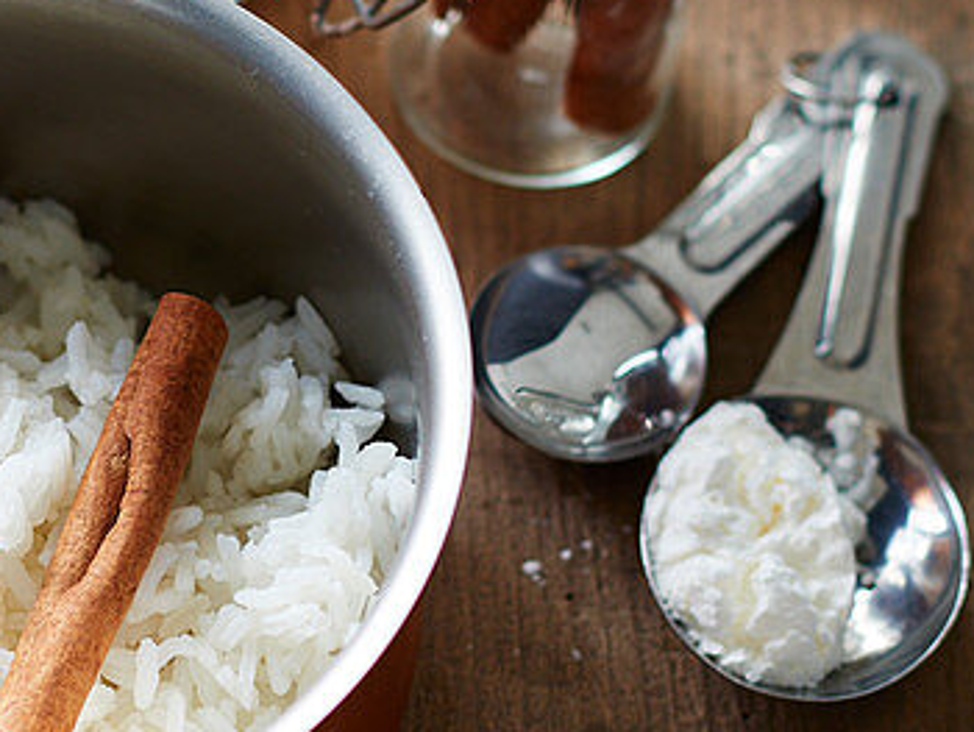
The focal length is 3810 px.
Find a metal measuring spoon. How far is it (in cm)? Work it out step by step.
Location: (864, 385)
Opposite edges: (850, 699), (875, 37)
Span in the image = √((875 - 850)² + (699 - 37)²) = 662 px
Real span ≈ 9.4 cm
Depth = focal length · real span / span in the image = 3810 · 9.4 / 662 = 54.1 cm
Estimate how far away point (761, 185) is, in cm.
55.4
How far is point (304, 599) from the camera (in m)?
0.488
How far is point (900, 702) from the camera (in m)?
0.524
